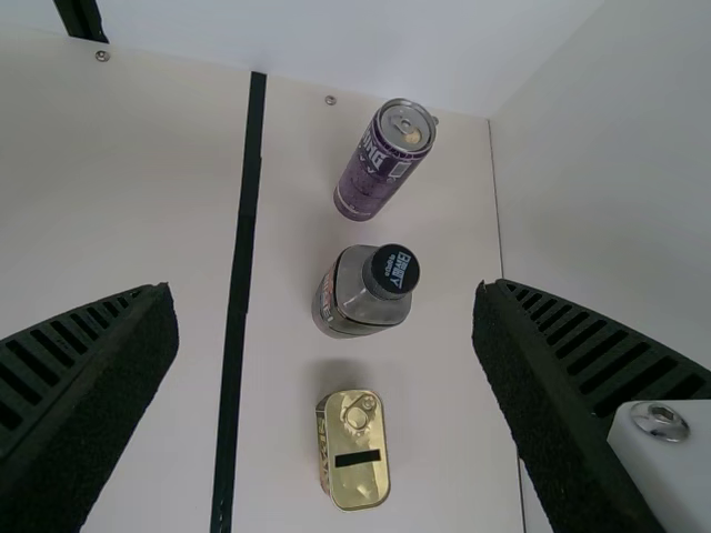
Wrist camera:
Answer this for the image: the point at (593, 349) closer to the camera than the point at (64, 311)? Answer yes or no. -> yes
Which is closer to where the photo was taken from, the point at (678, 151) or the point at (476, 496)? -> the point at (678, 151)
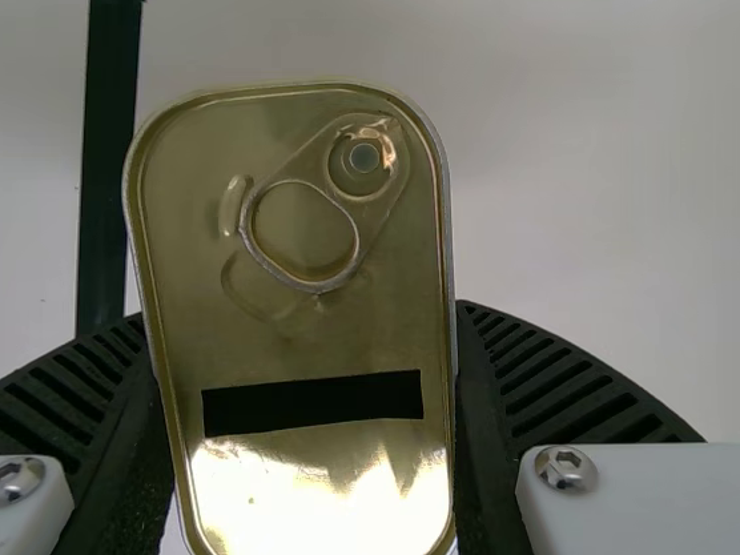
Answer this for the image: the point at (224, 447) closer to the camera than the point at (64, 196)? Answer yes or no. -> yes
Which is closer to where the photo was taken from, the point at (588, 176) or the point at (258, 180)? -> the point at (258, 180)
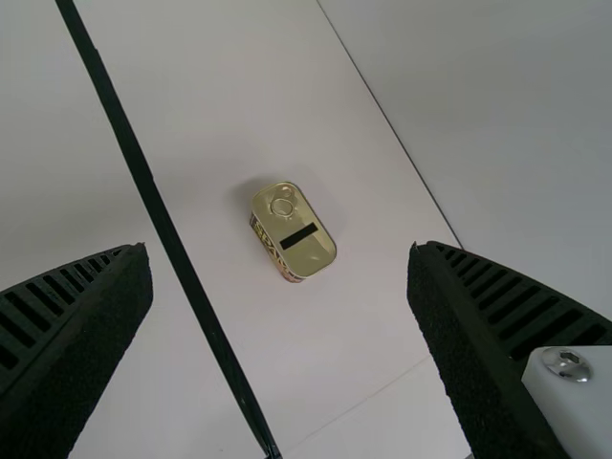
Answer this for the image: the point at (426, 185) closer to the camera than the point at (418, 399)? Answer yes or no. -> no
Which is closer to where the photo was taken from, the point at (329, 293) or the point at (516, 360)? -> the point at (516, 360)
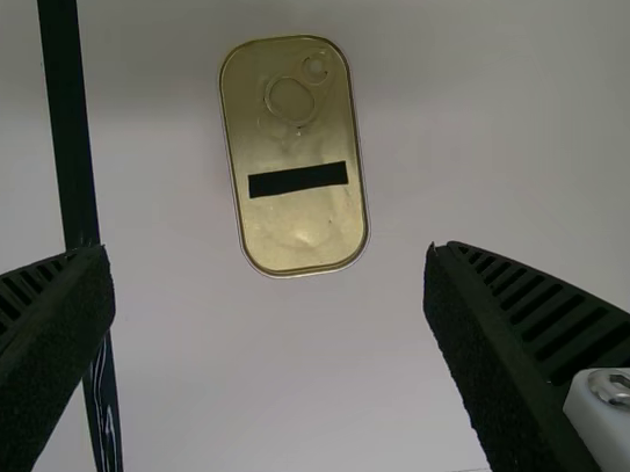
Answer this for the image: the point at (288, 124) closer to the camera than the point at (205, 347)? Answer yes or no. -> yes
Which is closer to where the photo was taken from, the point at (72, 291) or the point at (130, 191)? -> the point at (72, 291)
